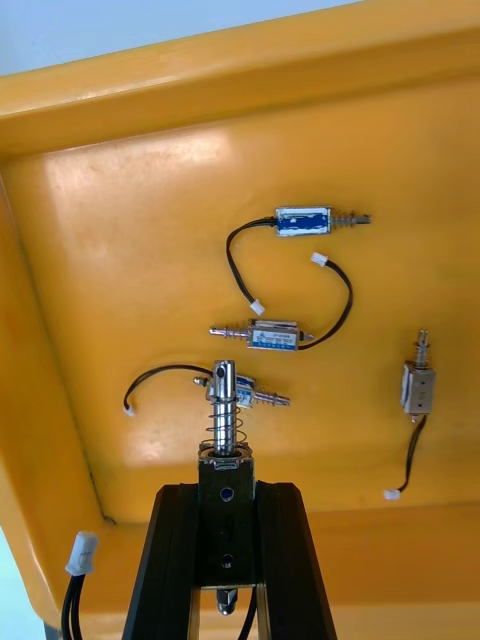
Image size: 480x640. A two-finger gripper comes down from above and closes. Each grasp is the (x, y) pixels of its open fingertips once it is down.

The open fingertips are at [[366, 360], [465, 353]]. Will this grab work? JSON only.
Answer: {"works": true}

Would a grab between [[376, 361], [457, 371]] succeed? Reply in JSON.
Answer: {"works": true}

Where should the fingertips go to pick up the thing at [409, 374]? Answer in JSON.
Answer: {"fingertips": [[386, 367], [444, 367]]}

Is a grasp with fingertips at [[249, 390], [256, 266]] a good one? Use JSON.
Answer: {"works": false, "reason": "blocked"}

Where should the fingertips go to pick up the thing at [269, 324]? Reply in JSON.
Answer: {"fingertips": [[185, 331], [322, 332]]}

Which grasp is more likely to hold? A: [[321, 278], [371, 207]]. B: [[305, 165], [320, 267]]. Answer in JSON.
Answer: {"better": "B", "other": "slips"}

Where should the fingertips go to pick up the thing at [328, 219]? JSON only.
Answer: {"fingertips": [[289, 185], [297, 255]]}

